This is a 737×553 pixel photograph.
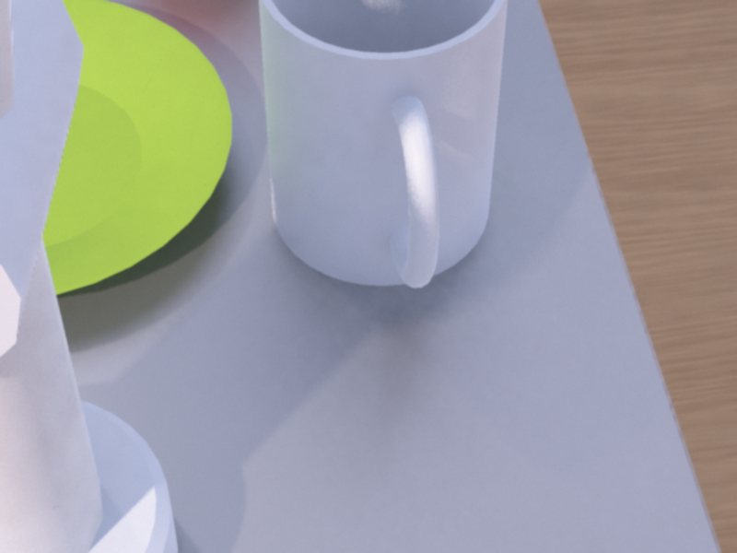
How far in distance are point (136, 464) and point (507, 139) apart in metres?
0.22

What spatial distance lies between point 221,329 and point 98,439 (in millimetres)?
86

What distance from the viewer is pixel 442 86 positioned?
522mm

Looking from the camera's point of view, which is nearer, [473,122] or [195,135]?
[473,122]

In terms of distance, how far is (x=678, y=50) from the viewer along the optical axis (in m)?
1.65

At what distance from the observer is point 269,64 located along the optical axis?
1.779ft

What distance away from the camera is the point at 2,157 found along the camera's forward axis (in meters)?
0.34

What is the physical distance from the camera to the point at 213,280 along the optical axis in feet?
1.95

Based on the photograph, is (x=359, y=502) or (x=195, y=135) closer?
(x=359, y=502)

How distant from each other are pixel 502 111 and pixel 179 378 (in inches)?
7.19

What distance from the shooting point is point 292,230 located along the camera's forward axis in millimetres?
594

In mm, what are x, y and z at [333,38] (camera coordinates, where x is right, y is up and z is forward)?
(-13, 90, 602)

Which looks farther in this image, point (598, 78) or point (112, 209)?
point (598, 78)

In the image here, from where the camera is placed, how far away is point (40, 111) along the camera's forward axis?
1.189 ft

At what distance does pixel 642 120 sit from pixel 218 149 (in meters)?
1.03

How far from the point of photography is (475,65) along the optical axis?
1.728 feet

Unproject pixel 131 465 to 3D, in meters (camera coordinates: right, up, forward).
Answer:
(-0.075, -0.060, 0.501)
